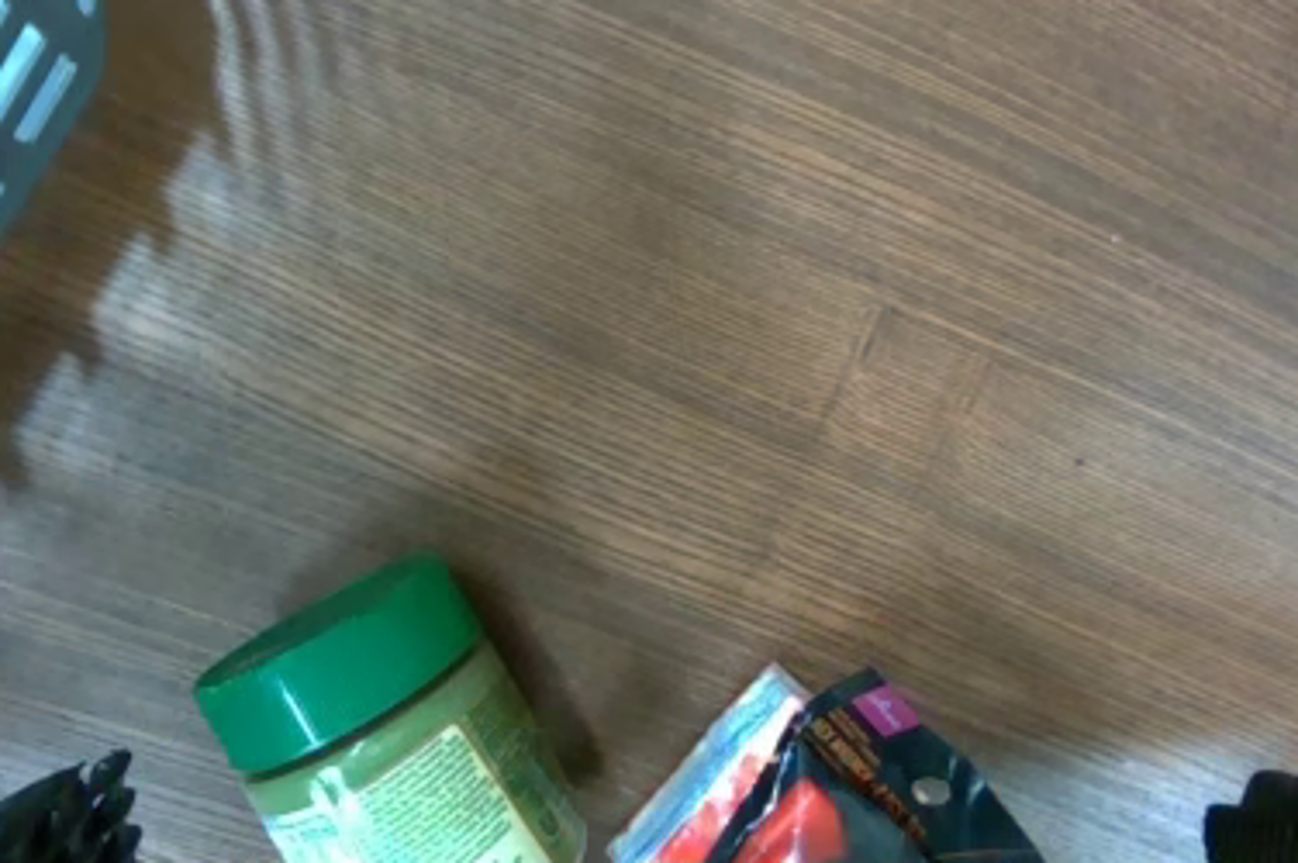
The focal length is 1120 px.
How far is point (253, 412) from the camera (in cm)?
29.9
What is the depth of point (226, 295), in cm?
29.6
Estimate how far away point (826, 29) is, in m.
0.317
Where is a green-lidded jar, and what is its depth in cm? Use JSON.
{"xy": [367, 712], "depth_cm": 24.4}
